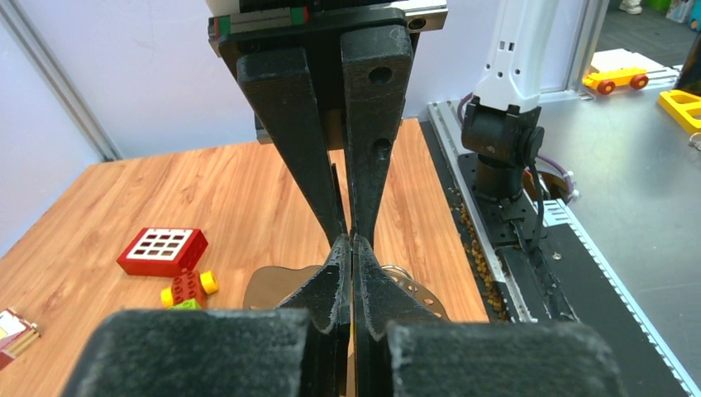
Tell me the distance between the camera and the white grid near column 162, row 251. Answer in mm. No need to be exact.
475 mm.
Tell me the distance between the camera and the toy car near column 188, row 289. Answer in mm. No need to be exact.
425 mm.
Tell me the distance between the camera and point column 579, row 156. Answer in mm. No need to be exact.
561 mm.
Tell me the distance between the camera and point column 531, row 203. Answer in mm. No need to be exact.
499 mm.
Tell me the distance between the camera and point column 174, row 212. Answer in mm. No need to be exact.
592 mm.
